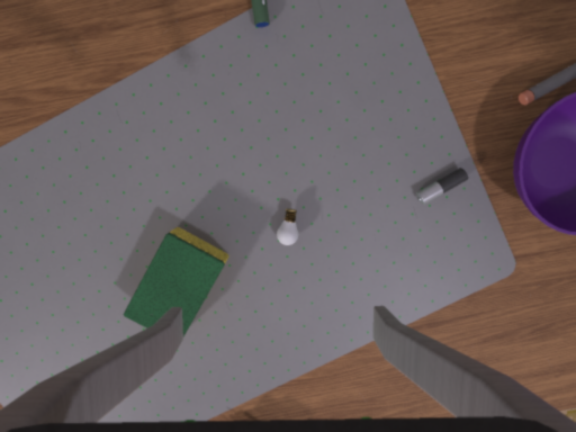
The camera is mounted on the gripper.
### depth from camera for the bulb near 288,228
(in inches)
14.4 inches

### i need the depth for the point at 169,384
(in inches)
16.2 inches

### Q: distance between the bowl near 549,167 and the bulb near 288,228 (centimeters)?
27.4 centimeters

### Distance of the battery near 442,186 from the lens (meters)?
0.366 meters

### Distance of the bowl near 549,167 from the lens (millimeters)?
375 millimeters

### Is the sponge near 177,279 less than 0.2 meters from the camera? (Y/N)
N

